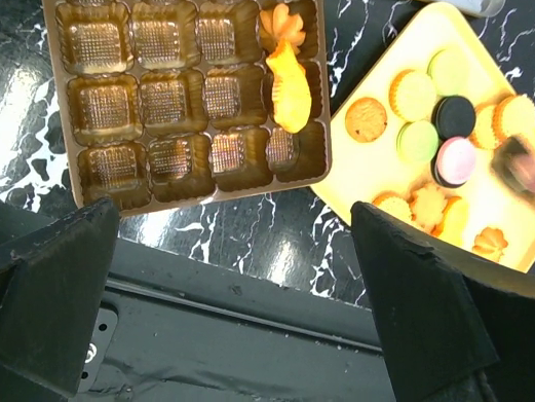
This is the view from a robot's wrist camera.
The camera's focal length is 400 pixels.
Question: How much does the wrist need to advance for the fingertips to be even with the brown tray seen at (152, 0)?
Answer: about 18.4 centimetres

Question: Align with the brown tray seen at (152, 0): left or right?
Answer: left

